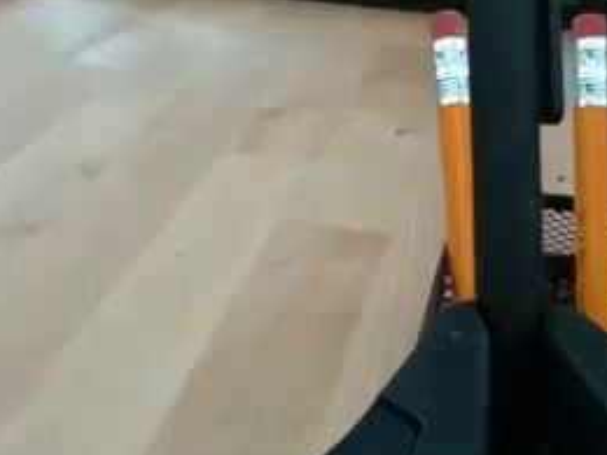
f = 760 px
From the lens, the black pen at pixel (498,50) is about 92 mm away.
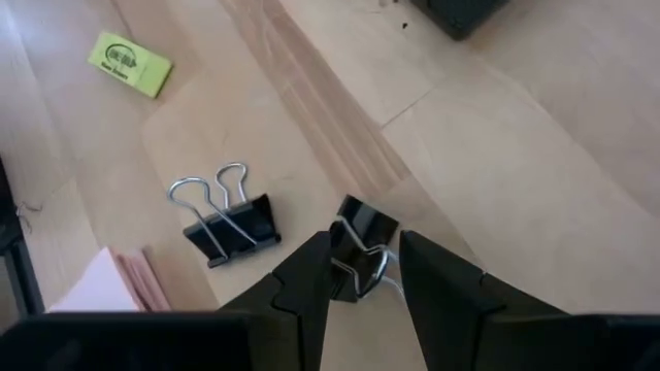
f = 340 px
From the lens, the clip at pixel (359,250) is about 118 mm away.
